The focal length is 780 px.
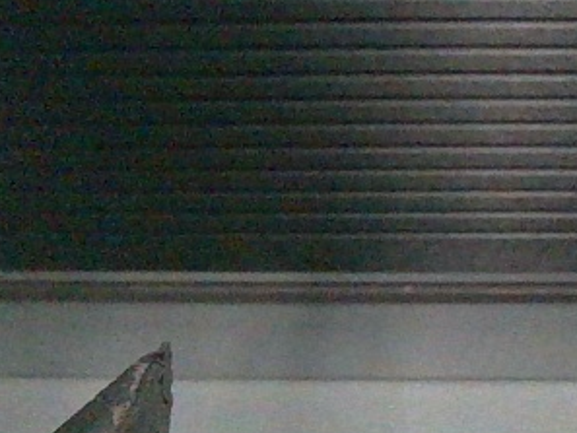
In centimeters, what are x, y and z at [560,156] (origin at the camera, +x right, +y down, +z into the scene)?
(23.4, -5.2, 64.6)

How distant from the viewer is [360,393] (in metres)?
0.845

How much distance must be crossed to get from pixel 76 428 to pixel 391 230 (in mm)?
633

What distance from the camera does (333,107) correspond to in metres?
0.653

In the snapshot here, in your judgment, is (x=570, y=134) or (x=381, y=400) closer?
(x=570, y=134)

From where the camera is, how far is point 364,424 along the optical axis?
2.707 ft

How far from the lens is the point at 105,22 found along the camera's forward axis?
64.2 cm

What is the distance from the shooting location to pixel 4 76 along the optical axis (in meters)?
0.683

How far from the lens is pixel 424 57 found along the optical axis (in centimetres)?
61.7

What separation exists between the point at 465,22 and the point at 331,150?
15.9cm

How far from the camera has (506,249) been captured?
70.0 centimetres

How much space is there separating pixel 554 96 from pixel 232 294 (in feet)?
1.171

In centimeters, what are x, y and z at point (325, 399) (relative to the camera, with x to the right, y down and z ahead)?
(4.1, 19.5, 84.4)

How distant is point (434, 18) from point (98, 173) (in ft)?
1.067

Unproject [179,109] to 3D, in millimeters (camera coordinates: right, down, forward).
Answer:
(-89, -90, 673)

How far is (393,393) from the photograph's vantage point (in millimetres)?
839

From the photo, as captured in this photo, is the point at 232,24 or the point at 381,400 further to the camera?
the point at 381,400

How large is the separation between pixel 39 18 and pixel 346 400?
480 millimetres

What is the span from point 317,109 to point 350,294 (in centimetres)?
19.4

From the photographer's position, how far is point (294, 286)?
755 mm
